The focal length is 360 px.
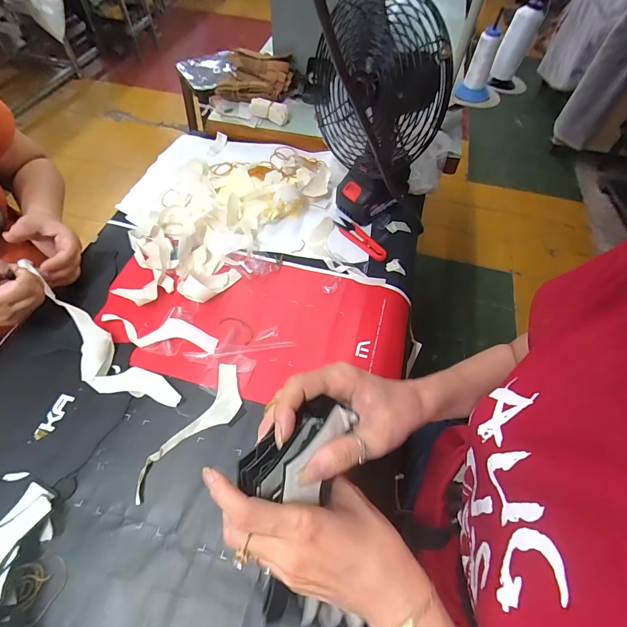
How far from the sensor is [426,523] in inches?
16.35

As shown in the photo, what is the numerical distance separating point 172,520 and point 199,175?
545 millimetres

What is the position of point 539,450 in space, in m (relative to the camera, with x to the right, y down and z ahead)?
(0.150, 0.091, 0.235)

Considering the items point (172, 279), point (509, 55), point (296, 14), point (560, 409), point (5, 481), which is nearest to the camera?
point (560, 409)

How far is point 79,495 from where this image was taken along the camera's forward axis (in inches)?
14.95

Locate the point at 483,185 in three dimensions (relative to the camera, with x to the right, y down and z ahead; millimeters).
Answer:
(877, -664, 1843)

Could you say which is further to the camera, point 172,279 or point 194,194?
point 194,194

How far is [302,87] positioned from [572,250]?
149.5 cm

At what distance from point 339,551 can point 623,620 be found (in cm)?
14.0

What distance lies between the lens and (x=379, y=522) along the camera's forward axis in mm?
246

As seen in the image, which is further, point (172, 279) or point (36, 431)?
point (172, 279)

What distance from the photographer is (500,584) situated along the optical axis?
22.9cm

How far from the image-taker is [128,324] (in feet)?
1.61

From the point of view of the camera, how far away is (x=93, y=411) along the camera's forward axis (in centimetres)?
43.0

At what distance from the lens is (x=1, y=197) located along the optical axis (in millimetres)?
532

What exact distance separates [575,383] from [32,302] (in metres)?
0.56

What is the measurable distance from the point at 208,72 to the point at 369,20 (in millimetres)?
1239

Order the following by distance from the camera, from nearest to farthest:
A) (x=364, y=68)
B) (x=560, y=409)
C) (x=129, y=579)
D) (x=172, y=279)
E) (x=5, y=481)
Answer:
(x=560, y=409), (x=129, y=579), (x=5, y=481), (x=364, y=68), (x=172, y=279)

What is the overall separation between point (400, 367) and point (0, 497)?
50.1cm

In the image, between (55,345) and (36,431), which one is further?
(55,345)

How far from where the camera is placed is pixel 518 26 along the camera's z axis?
2.257ft

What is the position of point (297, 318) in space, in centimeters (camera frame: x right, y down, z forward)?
(-2.2, 0.8, 51.0)

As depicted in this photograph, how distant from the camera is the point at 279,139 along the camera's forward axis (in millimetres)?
751
